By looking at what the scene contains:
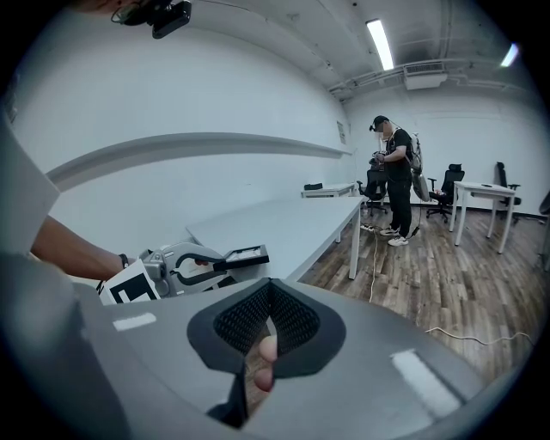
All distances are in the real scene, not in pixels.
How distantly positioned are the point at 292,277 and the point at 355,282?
40.48 inches

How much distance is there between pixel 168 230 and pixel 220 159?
2.541 ft

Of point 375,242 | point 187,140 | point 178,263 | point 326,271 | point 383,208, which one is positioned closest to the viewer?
point 178,263

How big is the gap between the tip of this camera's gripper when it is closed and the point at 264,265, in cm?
20.3

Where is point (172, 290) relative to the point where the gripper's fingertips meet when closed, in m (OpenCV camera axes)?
(-0.148, 0.061, 0.046)

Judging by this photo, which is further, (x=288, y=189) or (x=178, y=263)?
(x=288, y=189)

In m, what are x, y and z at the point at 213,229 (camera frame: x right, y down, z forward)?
(-0.331, 0.074, 0.674)

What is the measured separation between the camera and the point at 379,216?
2.187 m

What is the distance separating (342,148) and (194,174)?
2893mm

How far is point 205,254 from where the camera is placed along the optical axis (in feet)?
0.690

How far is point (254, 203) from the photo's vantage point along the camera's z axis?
1.392m

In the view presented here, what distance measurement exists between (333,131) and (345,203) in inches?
90.74

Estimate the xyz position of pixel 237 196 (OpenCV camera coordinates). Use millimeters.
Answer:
(-360, -200, 1257)

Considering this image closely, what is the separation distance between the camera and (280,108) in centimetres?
132.3

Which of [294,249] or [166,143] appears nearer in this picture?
[294,249]

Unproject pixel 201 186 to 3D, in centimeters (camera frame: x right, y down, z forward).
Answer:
(-62.7, -25.7, 102.9)

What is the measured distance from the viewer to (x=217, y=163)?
1.100 meters

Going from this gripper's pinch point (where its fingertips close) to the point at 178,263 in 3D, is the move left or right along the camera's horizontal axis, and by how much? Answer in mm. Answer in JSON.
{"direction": "left", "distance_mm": 150}

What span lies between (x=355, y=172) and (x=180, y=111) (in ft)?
12.501

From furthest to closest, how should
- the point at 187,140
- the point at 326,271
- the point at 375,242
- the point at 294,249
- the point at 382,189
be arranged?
the point at 382,189 > the point at 375,242 > the point at 326,271 > the point at 187,140 > the point at 294,249

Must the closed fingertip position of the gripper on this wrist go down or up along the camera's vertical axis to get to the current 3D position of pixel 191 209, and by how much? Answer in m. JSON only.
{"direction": "up", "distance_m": 0.114}

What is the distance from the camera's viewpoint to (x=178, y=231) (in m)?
0.930

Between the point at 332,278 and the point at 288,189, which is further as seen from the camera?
the point at 288,189

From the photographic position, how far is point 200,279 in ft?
0.640

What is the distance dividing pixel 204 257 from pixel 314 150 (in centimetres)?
235.2

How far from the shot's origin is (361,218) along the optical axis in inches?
88.69

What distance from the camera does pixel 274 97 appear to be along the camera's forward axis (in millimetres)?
1251
